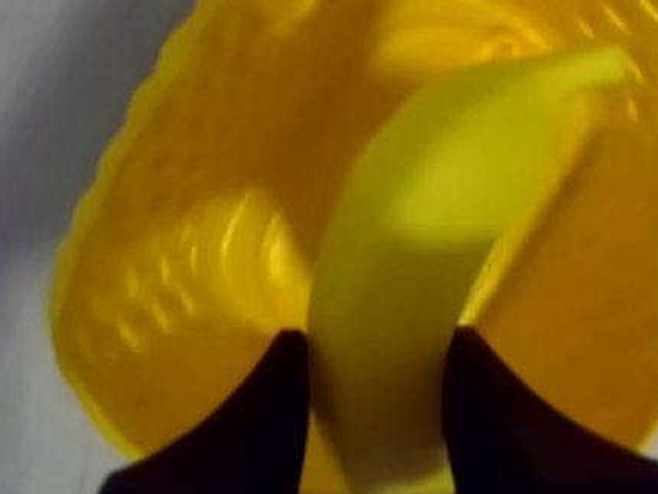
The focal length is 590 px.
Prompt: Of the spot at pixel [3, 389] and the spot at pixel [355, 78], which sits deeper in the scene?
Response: spot at pixel [3, 389]

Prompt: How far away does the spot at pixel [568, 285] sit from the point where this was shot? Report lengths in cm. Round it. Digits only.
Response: 24

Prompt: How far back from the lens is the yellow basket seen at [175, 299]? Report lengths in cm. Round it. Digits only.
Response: 23

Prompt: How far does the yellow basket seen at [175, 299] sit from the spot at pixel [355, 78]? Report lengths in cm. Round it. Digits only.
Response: 12

